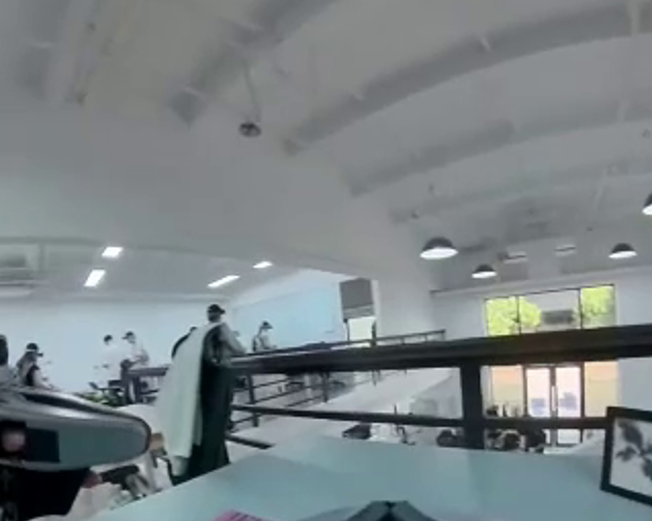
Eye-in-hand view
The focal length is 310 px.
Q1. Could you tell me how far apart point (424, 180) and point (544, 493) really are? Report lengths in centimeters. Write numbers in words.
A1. five hundred sixteen centimetres

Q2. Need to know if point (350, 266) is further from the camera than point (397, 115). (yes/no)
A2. yes

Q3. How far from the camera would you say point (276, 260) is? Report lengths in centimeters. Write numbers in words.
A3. four hundred thirty-four centimetres

